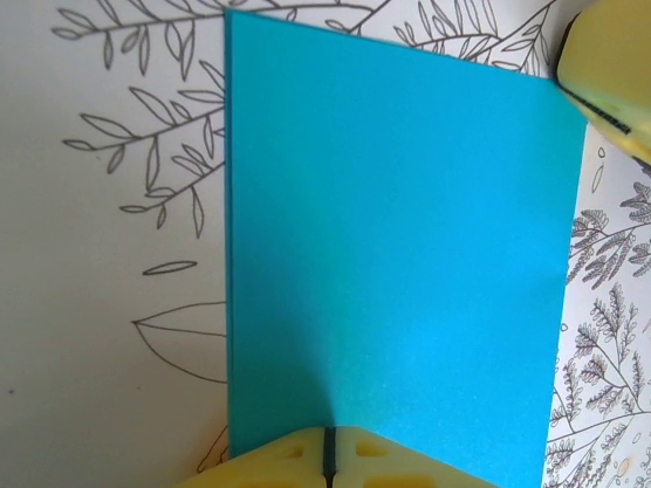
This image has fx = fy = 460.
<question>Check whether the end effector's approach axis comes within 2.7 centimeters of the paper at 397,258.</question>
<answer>no</answer>
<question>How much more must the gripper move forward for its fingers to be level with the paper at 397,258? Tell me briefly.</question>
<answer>Roughly 1.5 centimeters.</answer>
